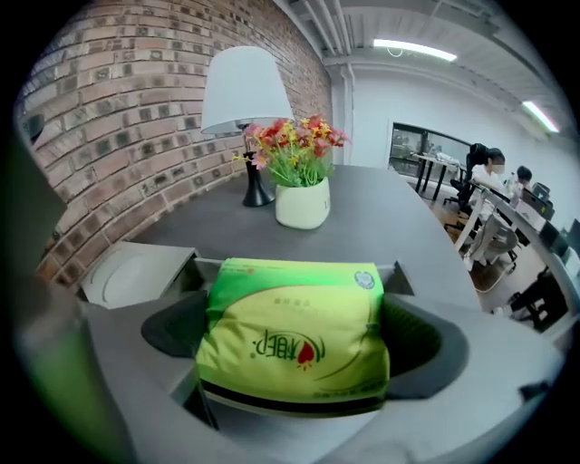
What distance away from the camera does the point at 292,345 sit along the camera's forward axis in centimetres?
6.9

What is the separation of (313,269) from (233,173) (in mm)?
727

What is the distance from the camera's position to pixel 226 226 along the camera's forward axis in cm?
28.9

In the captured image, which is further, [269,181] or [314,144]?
[269,181]

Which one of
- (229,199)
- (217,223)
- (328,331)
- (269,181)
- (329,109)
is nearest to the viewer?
(328,331)

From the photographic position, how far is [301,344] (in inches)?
2.80

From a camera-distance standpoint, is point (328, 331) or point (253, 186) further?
point (253, 186)

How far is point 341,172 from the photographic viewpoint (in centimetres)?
56.6

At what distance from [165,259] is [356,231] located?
283 mm

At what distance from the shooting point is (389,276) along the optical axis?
0.378 feet

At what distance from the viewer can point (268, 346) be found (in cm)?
6.7

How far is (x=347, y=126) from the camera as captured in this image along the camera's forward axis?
2333 millimetres

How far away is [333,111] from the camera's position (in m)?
2.36

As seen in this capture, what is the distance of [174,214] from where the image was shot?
39.1 cm

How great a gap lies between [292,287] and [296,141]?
0.715ft

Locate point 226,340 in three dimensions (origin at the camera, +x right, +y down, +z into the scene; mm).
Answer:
(-42, 72, 70)

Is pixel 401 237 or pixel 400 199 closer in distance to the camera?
pixel 401 237

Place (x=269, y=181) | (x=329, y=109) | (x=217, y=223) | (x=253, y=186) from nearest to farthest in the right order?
(x=217, y=223) → (x=253, y=186) → (x=269, y=181) → (x=329, y=109)

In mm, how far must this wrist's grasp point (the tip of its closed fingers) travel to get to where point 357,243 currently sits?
157

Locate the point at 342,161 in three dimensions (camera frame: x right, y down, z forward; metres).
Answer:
(1.225, -1.643, 2.971)

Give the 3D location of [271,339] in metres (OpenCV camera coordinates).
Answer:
(-0.012, 0.067, 0.070)

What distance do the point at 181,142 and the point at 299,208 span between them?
54.1 cm

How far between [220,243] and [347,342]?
0.25 meters

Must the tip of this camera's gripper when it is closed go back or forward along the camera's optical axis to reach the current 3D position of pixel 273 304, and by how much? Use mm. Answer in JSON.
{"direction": "back", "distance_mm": 30}

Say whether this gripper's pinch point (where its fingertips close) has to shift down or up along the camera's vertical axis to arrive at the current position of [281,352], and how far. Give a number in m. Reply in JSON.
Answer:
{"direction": "down", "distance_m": 0.020}

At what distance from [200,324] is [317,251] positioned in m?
0.17

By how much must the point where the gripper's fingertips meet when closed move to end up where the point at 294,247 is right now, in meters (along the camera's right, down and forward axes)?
(0.012, -0.025, 0.110)
